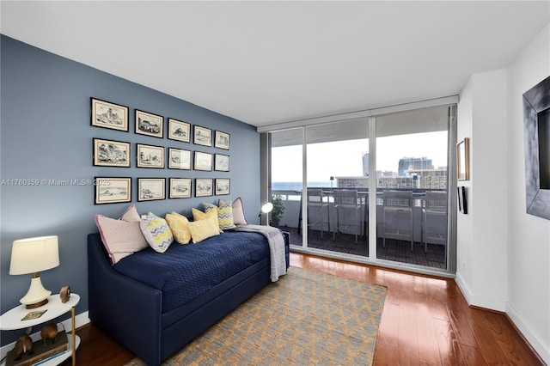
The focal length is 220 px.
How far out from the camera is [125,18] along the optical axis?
160cm

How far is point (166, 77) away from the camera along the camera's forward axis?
253 centimetres

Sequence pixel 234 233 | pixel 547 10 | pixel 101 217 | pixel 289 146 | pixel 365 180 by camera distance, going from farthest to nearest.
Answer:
pixel 289 146 → pixel 365 180 → pixel 234 233 → pixel 101 217 → pixel 547 10

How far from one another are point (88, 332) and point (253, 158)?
3.50m

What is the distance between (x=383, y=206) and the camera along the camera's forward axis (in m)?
3.68

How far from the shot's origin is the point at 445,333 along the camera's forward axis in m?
2.02

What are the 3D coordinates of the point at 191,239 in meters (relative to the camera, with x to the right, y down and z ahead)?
(-1.00, 0.67, 2.68)

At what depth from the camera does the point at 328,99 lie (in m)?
3.22

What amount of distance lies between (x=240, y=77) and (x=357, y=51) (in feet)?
4.09

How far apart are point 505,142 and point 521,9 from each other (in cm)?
129

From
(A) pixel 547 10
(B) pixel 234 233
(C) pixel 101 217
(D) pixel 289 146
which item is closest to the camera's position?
(A) pixel 547 10

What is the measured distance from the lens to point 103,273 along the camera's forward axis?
201cm

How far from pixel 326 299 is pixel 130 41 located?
127 inches

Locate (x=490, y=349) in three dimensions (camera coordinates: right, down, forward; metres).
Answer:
(1.76, 1.36, 1.83)

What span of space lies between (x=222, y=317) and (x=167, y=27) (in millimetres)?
2610

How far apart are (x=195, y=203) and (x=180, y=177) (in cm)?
46

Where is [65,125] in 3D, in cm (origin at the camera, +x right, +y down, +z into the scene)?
(-196, -54, 210)

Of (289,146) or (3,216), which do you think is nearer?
(3,216)

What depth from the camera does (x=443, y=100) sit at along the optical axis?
122 inches

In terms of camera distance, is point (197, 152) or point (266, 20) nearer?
point (266, 20)

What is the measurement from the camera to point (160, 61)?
2.20 meters

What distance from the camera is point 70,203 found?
2125mm

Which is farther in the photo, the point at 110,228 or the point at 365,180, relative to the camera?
the point at 365,180
